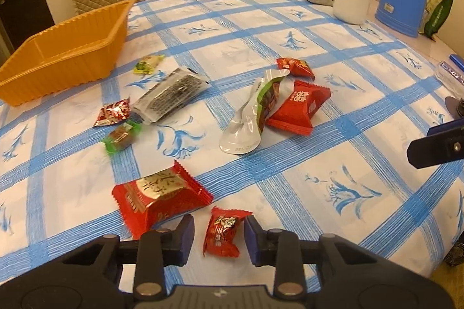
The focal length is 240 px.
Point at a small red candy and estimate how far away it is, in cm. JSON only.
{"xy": [222, 231], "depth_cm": 15.7}
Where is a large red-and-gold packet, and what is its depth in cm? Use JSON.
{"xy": [157, 202], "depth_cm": 15.9}
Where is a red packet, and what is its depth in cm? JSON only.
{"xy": [297, 108], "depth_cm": 21.4}
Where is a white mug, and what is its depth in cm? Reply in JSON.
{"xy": [352, 2], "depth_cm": 35.6}
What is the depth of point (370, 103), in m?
0.251
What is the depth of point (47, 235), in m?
0.176
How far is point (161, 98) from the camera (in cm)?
23.8
